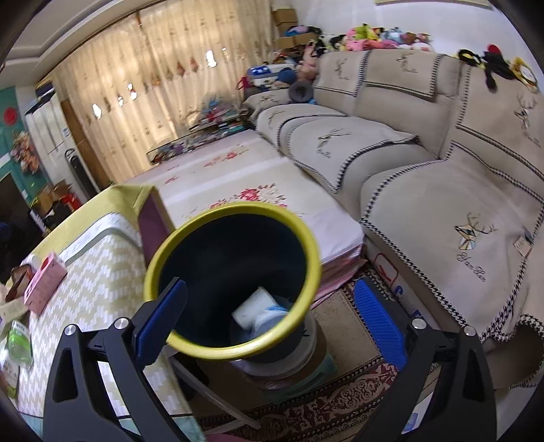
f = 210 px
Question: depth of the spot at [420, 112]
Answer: It's roughly 78.3 cm from the lens.

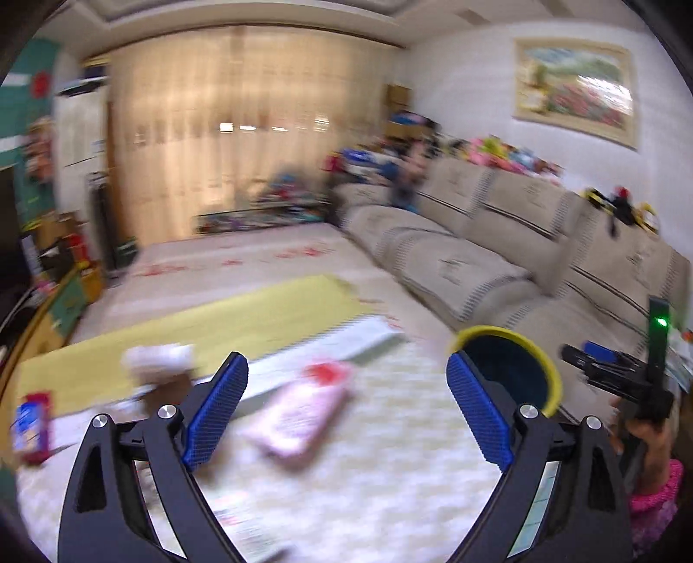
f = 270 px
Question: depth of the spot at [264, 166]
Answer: It's roughly 245.8 cm from the lens.

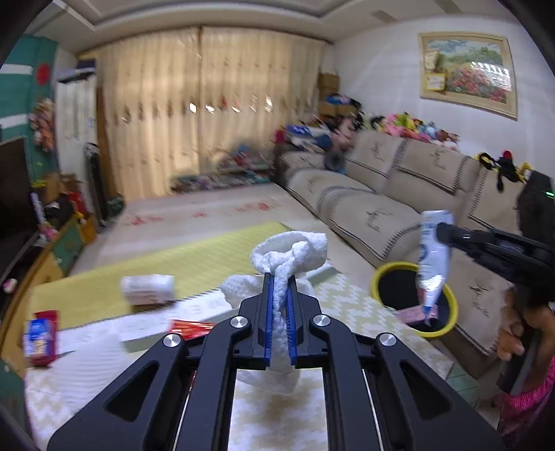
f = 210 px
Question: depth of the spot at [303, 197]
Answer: It's roughly 192.1 cm from the lens.

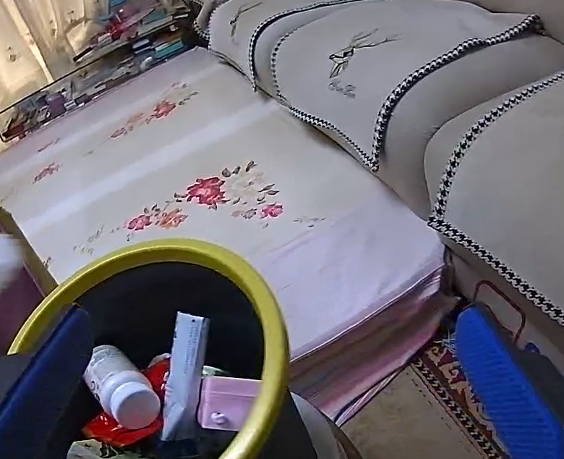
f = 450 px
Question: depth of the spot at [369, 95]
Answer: It's roughly 89.2 cm from the lens.

